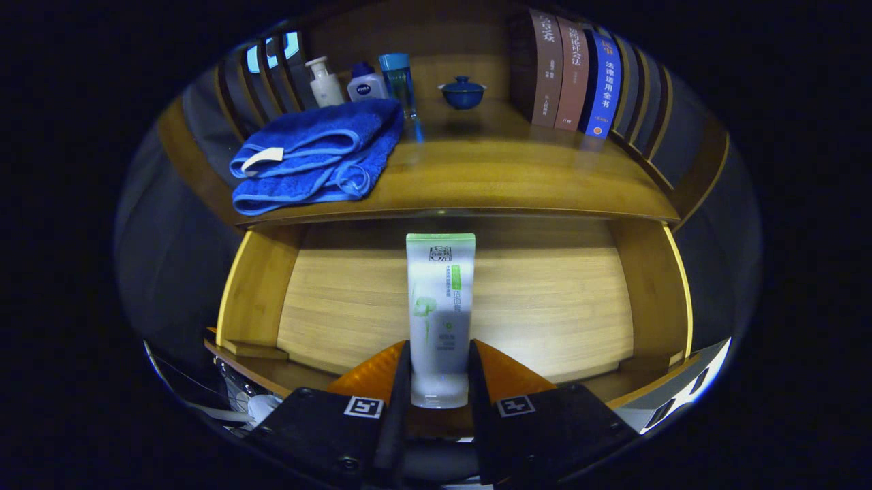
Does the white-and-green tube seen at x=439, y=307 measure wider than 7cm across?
Nope.
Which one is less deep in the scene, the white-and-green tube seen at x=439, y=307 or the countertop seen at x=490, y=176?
It's the white-and-green tube.
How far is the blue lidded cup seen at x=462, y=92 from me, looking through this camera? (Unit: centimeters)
Maybe 24cm.
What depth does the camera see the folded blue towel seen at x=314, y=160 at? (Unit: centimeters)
16cm or so.
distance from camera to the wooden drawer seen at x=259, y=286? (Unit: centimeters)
Roughly 21cm from the viewpoint.
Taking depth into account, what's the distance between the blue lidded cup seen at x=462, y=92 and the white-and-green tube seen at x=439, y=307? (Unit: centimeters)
The distance is about 32cm.
